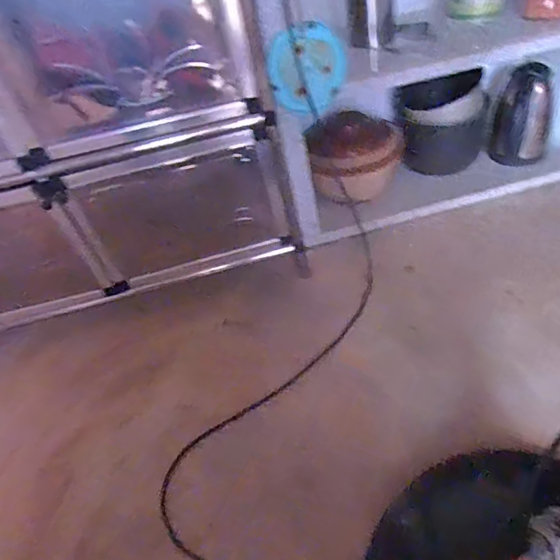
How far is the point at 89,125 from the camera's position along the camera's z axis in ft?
2.514

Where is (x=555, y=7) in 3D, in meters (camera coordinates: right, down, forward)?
(0.565, -0.553, 0.896)

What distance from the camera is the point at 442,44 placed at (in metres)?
0.957

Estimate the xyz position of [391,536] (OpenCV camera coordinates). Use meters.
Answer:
(0.157, 0.357, 0.599)

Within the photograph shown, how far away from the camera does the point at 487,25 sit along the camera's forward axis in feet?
2.992

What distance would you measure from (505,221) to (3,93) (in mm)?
982

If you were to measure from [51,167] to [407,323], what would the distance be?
26.98 inches

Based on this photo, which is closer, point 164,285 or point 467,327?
point 467,327

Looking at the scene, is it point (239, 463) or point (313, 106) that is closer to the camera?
point (239, 463)

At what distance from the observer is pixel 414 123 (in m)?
1.051

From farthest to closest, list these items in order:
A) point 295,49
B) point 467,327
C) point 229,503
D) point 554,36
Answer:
1. point 554,36
2. point 467,327
3. point 295,49
4. point 229,503

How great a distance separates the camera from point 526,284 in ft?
2.970

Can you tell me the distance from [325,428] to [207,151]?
529 mm

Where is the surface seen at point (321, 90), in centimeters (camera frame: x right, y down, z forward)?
(7.8, -33.8, 82.7)

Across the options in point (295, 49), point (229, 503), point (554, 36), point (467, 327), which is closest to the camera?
point (229, 503)

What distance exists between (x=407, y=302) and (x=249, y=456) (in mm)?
439

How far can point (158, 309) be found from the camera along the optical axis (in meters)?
1.009

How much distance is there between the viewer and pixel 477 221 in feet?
3.418

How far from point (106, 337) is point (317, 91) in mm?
646

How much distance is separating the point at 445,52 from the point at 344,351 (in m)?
0.670

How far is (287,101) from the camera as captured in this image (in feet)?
2.643

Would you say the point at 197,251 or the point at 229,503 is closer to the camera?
the point at 229,503

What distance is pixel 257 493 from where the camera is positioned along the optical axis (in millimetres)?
704
